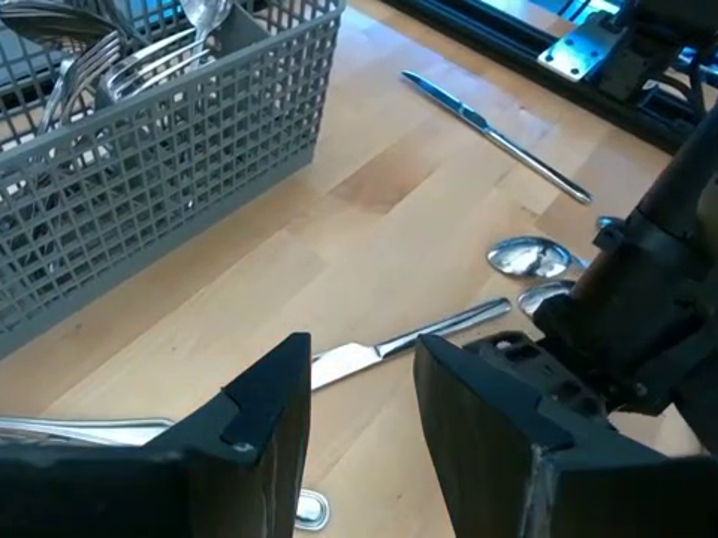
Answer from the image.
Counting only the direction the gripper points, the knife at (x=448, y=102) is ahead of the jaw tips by 415 millimeters.
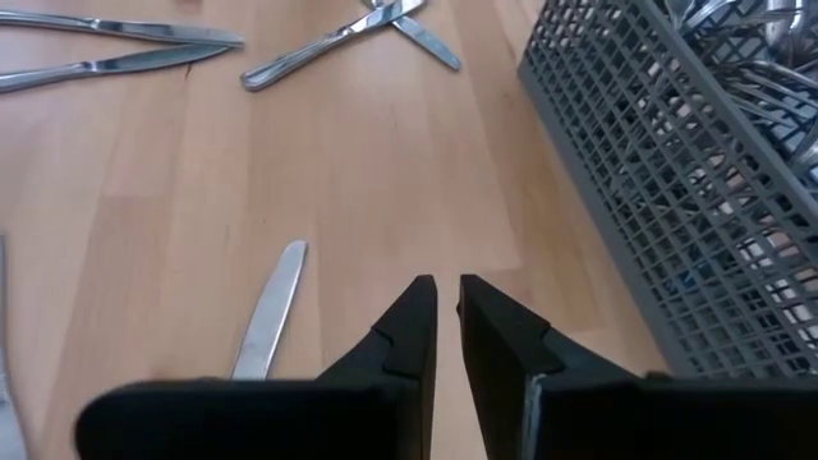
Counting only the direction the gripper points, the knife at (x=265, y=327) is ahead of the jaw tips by 117 millimeters.
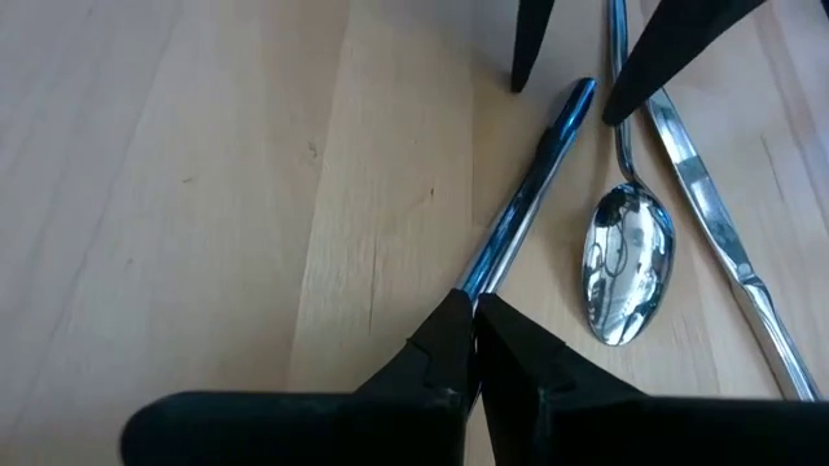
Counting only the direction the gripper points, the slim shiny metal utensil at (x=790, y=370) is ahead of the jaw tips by 22 millimeters.
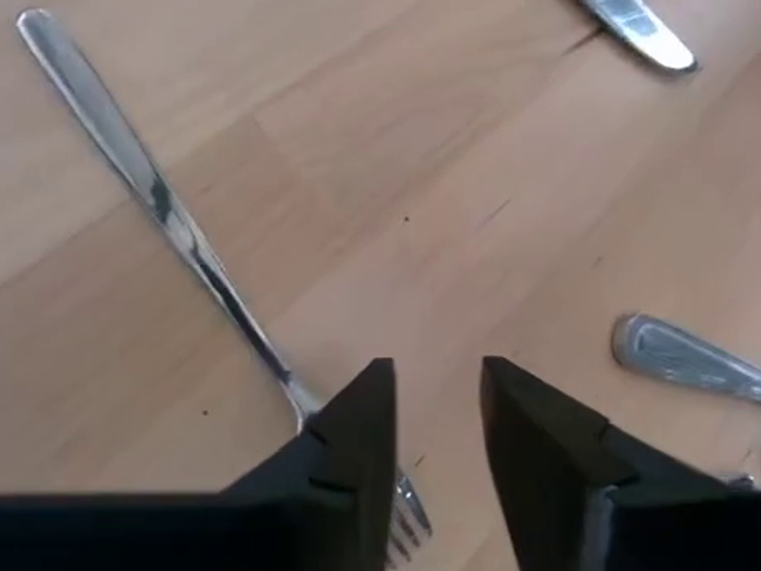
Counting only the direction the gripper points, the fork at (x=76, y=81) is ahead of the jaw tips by 45 millimeters.
